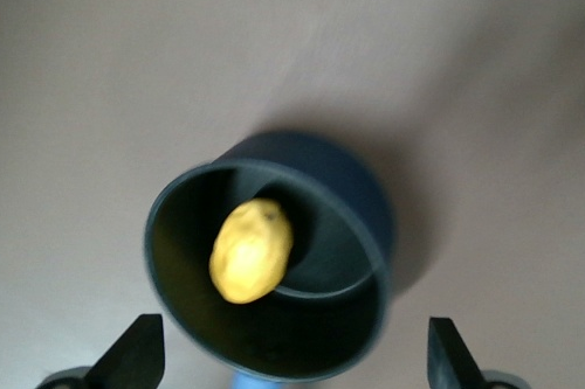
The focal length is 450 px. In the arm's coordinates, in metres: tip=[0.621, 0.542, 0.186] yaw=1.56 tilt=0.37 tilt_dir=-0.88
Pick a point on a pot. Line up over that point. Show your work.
Pot: at (351, 195)
Going straight down, the gripper lands at: (359, 208)
Gap right in the image ≈ -0.009 m
Gap up in the image ≈ -0.001 m
Image right, in the arm's axes = (cos(yaw), sin(yaw)) = (cos(1.56), sin(1.56)) = (0.011, 1.000)
Image up, in the arm's axes = (-sin(yaw), cos(yaw)) = (-1.000, 0.011)
Move = gap right × image right + gap up × image up = -0.009 × (0.011, 1.000) + (-0.001) × (-1.000, 0.011) = (0.001, -0.009) m
Target = tip + move = (0.621, 0.542) + (0.001, -0.009) = (0.622, 0.533) m
Length of the move = √(0.001² + (-0.009)²) = 0.009 m
Lined up to begin with (within 0.02 m)? 0.009 < 0.02, so yes
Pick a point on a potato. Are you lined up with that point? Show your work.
Potato: at (250, 250)
Going straight down, the gripper lands at: (359, 208)
Gap right in the image ≈ -0.085 m
Gap up in the image ≈ -0.059 m
Image right, in the arm's axes = (cos(yaw), sin(yaw)) = (cos(1.56), sin(1.56)) = (0.011, 1.000)
Image up, in the arm's axes = (-sin(yaw), cos(yaw)) = (-1.000, 0.011)
Move = gap right × image right + gap up × image up = -0.085 × (0.011, 1.000) + (-0.059) × (-1.000, 0.011) = (0.058, -0.086) m
Target = tip + move = (0.621, 0.542) + (0.058, -0.086) = (0.679, 0.456) m
Length of the move = √(0.058² + (-0.086)²) = 0.104 m
Lined up (within 0.02 m)? 0.104 ≥ 0.02, so no
